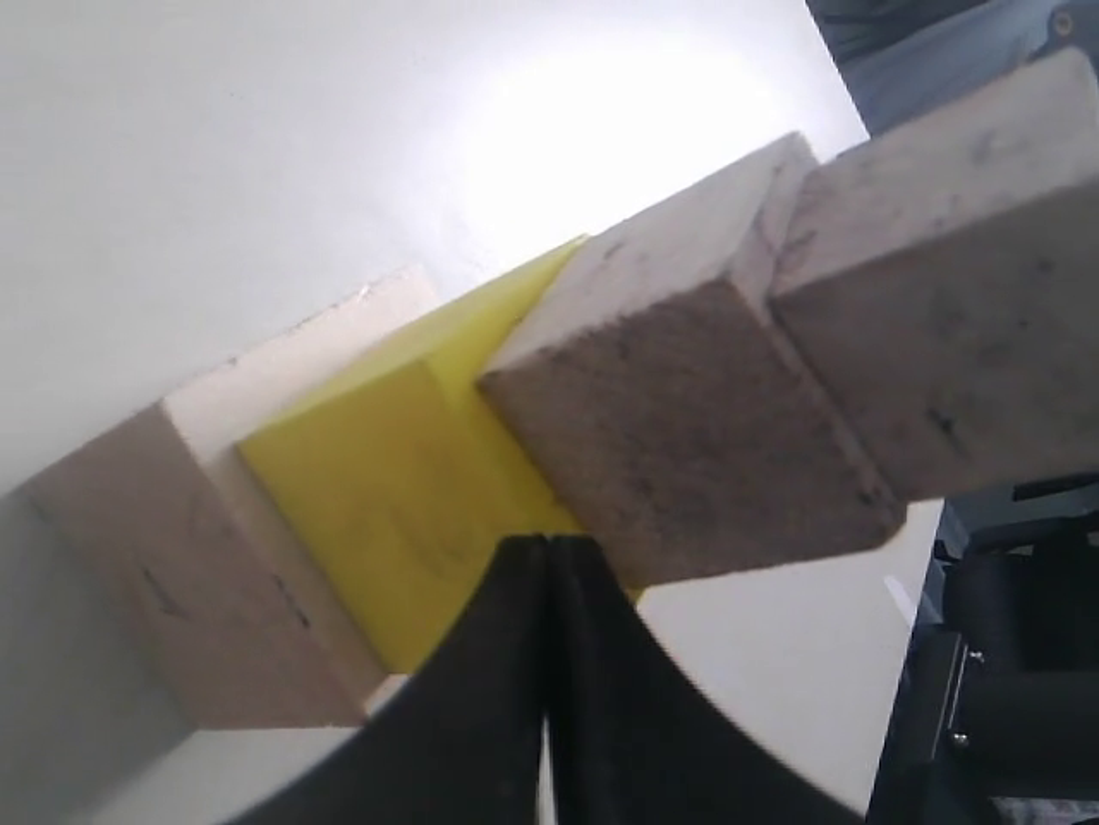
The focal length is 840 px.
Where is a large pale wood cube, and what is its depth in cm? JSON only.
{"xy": [936, 293], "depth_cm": 10.1}
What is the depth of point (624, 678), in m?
0.081
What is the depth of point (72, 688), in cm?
20.9
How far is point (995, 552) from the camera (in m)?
1.543
